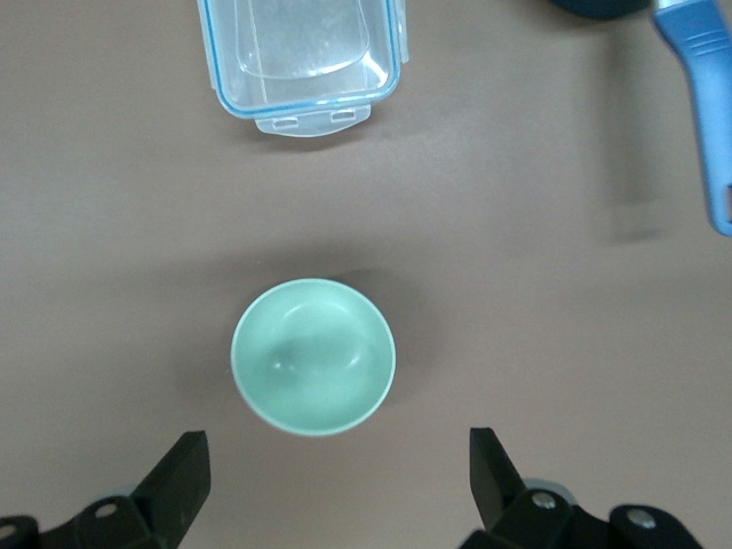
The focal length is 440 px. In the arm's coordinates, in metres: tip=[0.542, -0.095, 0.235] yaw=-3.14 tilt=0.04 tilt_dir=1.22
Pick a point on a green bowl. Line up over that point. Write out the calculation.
Green bowl: at (313, 353)
Going straight down, the gripper lands at: (357, 305)
Offset right in the image ~ -0.040 m
Offset up in the image ~ -0.047 m
Image right, in the arm's axes = (cos(yaw), sin(yaw)) = (cos(-3.14), sin(-3.14)) = (-1.000, -0.002)
Image up, in the arm's axes = (-sin(yaw), cos(yaw)) = (0.002, -1.000)
Move = offset right * image right + offset up * image up = -0.040 * (-1.000, -0.002) + (-0.047) * (0.002, -1.000) = (0.040, 0.047) m
Goal = tip + move = (0.542, -0.095) + (0.040, 0.047) = (0.582, -0.048) m
Distance to move = sqrt(0.040**2 + 0.047**2) = 0.062 m
Lined up already (within 0.02 m)? 0.062 >= 0.02, so no
